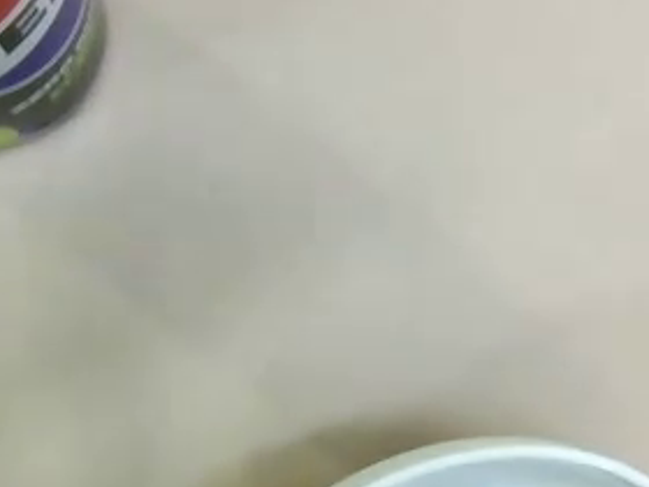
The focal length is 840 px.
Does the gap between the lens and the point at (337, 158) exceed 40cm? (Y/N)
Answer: N
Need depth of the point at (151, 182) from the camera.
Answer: 16.8cm
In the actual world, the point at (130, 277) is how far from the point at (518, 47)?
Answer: 9.8cm
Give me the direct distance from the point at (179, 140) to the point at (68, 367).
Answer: 5.2cm
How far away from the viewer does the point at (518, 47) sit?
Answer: 18.2cm
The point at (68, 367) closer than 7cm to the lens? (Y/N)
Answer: N
